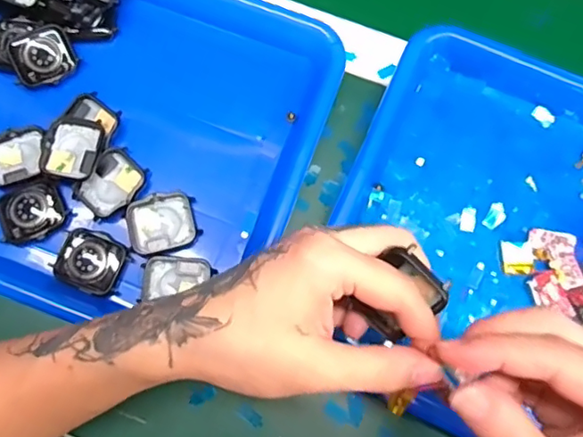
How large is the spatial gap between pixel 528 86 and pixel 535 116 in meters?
0.023

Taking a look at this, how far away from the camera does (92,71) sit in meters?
0.375

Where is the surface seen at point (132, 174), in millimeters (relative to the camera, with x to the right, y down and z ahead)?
(-111, -31, 360)

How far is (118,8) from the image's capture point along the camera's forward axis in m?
0.379

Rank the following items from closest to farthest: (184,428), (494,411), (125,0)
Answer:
(494,411), (184,428), (125,0)

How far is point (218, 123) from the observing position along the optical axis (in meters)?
0.384

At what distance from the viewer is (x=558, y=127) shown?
1.310ft

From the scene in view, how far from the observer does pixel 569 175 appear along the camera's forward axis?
0.392 m

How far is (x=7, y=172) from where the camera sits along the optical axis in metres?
0.352

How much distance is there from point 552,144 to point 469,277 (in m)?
0.116

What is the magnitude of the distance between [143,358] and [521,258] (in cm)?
25.5

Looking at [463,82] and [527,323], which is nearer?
[527,323]

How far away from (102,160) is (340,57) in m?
0.179

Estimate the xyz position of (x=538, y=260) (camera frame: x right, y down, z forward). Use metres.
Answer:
(0.161, 0.026, 0.373)

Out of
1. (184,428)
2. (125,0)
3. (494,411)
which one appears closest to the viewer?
(494,411)

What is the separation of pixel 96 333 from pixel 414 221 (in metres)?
0.218

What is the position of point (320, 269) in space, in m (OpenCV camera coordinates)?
(0.011, 0.021, 0.236)

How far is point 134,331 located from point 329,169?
189 mm

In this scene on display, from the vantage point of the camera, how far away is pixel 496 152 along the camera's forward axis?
38.8 centimetres

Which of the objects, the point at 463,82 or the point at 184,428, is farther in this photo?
the point at 463,82

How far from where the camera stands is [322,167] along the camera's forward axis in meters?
0.385

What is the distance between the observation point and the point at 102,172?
1.188 ft

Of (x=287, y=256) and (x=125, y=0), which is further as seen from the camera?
(x=125, y=0)
